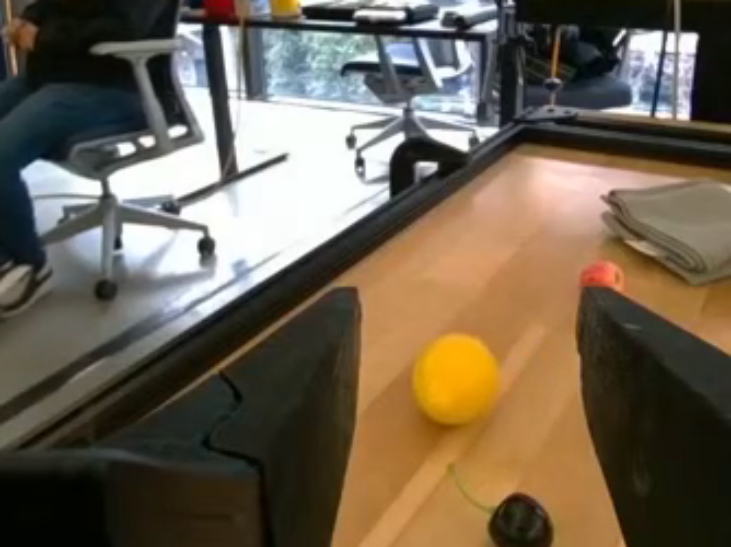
Query: Tell me whether the jaws would still fall short of the green stem near (473, 499) once pushed 10 inches along their axis. True or false?
Result: false
Query: In the approach direction, what's the distance between the fingertips and the yellow lemon? Report lengths in inches.
Result: 8.1 inches
